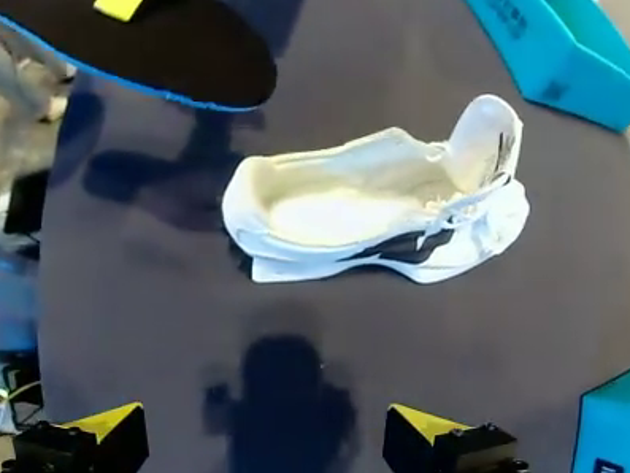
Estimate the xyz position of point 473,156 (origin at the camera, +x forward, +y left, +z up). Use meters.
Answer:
(0.219, -0.115, 0.061)

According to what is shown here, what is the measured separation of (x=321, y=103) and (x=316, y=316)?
23.0 cm

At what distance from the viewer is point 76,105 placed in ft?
1.126

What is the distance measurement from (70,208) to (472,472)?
407 millimetres

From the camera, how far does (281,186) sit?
0.264 metres

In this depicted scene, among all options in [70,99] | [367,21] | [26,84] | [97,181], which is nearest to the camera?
[97,181]

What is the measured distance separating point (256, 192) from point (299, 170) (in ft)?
0.180

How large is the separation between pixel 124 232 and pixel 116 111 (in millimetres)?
167

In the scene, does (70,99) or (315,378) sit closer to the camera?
(315,378)

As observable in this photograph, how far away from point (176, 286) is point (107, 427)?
23.6 cm

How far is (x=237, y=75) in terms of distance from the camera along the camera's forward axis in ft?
0.552

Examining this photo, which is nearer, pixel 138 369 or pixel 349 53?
pixel 138 369

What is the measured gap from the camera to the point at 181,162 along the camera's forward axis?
1.068ft

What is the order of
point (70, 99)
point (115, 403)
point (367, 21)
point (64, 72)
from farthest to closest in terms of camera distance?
point (64, 72)
point (367, 21)
point (70, 99)
point (115, 403)

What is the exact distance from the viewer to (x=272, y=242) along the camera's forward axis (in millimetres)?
222

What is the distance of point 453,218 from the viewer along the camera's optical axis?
24.1 cm

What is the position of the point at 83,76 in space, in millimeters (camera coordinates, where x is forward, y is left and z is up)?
(358, 316, 249)

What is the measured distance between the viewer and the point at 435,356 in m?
0.292

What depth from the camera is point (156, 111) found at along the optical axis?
343mm

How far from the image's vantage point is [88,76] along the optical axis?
358 mm

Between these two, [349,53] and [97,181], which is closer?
[97,181]

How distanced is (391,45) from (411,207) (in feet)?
0.814

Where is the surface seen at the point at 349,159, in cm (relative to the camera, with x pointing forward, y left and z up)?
(25.0, -2.7, 5.9)
